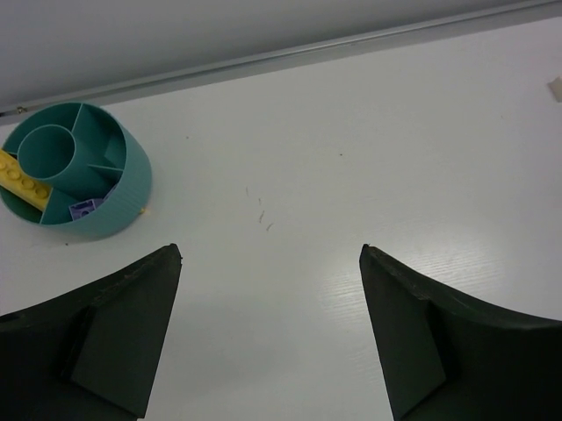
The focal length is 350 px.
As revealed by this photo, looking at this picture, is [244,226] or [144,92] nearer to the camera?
[244,226]

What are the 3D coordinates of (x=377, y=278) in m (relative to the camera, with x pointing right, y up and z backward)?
(0.034, -0.025, -0.125)

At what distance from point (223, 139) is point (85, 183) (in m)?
0.18

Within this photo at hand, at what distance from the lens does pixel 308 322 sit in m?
0.41

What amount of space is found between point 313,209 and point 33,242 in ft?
1.22

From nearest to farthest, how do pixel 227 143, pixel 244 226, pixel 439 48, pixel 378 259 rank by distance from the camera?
1. pixel 378 259
2. pixel 244 226
3. pixel 227 143
4. pixel 439 48

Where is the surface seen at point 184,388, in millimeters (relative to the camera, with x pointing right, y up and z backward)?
(-116, -207, -399)

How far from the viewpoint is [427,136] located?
47.6cm

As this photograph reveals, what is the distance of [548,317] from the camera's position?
40.9cm

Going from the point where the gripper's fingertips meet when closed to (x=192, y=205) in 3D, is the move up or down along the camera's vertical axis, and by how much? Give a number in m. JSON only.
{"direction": "up", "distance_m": 0.025}

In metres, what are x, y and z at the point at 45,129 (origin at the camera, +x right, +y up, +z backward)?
(-0.257, 0.088, -0.366)

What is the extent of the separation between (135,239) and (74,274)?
0.289 ft

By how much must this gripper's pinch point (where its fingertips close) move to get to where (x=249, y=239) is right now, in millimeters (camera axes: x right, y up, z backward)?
(-38, -18, -295)

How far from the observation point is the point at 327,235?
44.2cm

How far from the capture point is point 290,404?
0.39 metres

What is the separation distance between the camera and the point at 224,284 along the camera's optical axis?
429 millimetres

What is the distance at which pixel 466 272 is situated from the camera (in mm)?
425

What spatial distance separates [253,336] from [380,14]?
504mm

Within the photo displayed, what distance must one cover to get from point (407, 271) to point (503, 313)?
0.04m

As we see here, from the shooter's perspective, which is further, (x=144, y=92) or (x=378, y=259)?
(x=144, y=92)

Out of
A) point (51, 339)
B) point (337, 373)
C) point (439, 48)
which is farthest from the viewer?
point (439, 48)

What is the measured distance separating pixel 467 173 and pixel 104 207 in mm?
452

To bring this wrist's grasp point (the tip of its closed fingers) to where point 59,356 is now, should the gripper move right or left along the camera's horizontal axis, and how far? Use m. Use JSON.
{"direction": "left", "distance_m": 0.039}

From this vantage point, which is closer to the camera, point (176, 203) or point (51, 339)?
point (51, 339)

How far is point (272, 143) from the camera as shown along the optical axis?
0.48 meters

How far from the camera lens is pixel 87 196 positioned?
404mm

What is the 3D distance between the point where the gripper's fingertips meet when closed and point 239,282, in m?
0.29
